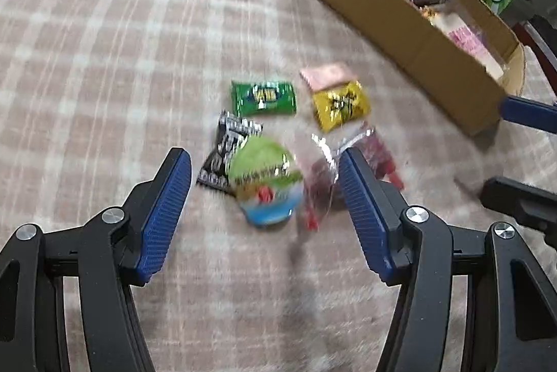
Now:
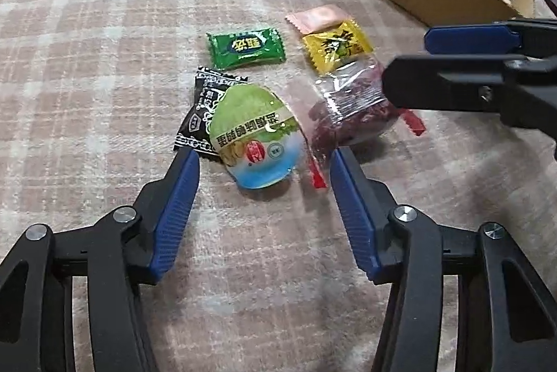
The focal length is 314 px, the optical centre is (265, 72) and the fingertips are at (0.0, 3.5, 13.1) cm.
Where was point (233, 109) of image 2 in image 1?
[251, 157]
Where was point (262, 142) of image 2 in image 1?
[271, 187]
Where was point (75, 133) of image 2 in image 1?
[109, 157]
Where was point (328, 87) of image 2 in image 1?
[330, 144]
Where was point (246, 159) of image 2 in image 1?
[257, 199]
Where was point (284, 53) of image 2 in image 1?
[295, 107]
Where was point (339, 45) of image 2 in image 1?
[343, 105]
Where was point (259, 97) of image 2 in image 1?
[273, 149]
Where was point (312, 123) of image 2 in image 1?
[313, 174]
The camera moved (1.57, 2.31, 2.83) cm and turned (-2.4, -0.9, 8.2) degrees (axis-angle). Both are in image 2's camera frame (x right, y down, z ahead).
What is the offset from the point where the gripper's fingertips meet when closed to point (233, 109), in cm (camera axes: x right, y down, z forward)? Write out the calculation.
Match in image 1: (251, 157)
Lens distortion: small
Corrected for the turn = (251, 157) rotated by (2.4, 0.9, -8.2) degrees = (267, 144)
Disparity in y = 144 - 109 = 35 px
Pixels from centre = 144 - 72 = 72 px
Depth = (focal length * move down - pixels from centre * move ahead) / disparity = (314 * 2.31 - 72 * 2.83) / 35 = (725.34 - 203.76) / 35 = 521.58 / 35 = 14.9 cm
Right of the camera = (x - centre x) * depth / focal length = (233 - 265) * 14.9 / 314 = -1.5 cm
Down from the camera = (y - centre y) * depth / focal length = (109 - 72) * 14.9 / 314 = 1.8 cm
From the fingertips = (right, down, depth) - fingertips = (-1.5, 1.8, 14.9) - (0.0, 3.5, 13.1) = (-1.5, -1.7, 1.8) cm
Is that point where the fingertips would close? no
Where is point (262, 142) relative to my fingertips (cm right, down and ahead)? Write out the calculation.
Match in image 1: (271, 187)
Lens distortion: small
Corrected for the turn = (271, 187) rotated by (2.4, 0.9, -8.2) degrees = (291, 170)
Disparity in x = 291 - 262 = 29 px
Pixels from centre = 291 - 265 = 26 px
Depth = (focal length * move right - pixels from centre * move ahead) / disparity = (314 * 1.57 - 26 * 2.83) / 29 = (492.98 - 73.58) / 29 = 419.4 / 29 = 14.5 cm
Right of the camera = (x - centre x) * depth / focal length = (262 - 265) * 14.5 / 314 = -0.1 cm
Down from the camera = (y - centre y) * depth / focal length = (142 - 72) * 14.5 / 314 = 3.2 cm
From the fingertips = (right, down, depth) - fingertips = (-0.1, 3.2, 14.5) - (0.0, 3.5, 13.1) = (-0.1, -0.3, 1.4) cm
Is that point where the fingertips would close? maybe
